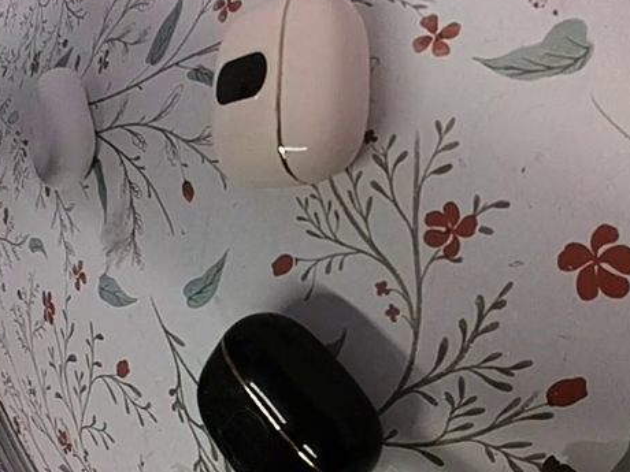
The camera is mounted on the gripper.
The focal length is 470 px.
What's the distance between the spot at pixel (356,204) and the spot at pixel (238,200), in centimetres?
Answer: Somewhere around 4.2 cm.
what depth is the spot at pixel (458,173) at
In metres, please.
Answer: That's 0.105 m.
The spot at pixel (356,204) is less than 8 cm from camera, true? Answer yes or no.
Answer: No
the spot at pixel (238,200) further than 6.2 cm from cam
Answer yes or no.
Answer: Yes
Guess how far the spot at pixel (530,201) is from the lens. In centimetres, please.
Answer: Roughly 9.5 cm from the viewpoint.
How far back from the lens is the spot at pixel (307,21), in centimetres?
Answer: That's 10.4 cm.
